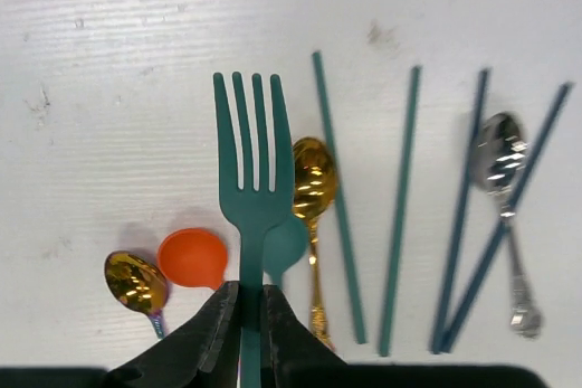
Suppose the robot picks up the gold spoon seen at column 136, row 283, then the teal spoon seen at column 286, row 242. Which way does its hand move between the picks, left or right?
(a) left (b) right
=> (b) right
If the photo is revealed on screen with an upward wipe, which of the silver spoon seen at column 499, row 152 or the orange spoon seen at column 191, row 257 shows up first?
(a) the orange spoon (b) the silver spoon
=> (a) the orange spoon
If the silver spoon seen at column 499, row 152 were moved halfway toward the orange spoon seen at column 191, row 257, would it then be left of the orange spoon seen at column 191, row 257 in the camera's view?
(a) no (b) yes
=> (a) no
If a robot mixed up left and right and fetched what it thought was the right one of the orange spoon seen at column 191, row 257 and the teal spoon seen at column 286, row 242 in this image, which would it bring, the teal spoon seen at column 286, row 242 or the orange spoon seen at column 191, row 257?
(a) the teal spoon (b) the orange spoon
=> (b) the orange spoon
